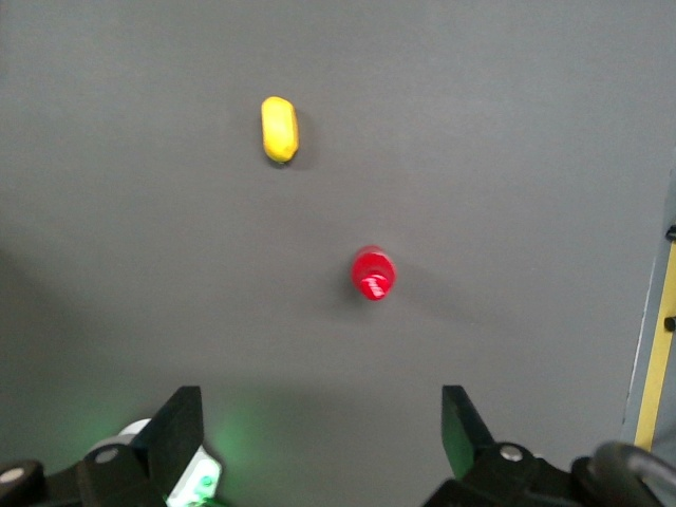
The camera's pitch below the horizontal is 84 degrees.
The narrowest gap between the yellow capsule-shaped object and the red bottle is 15cm.
